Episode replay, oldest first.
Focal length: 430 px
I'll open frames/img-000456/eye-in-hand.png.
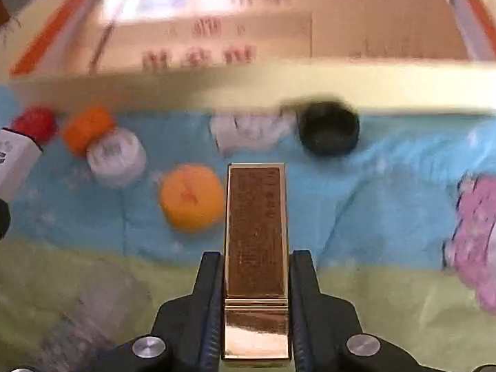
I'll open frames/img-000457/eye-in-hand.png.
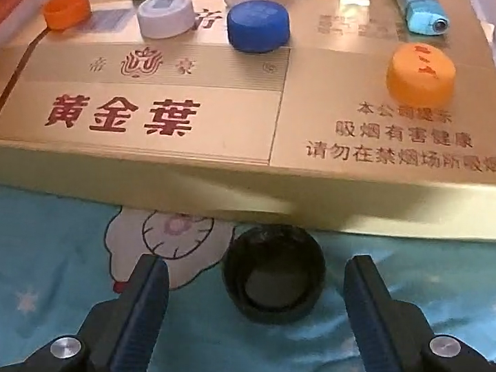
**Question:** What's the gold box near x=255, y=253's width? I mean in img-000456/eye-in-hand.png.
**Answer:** 1.7 centimetres

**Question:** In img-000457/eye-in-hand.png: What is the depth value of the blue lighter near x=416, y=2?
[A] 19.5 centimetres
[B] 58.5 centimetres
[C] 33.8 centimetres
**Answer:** [A] 19.5 centimetres

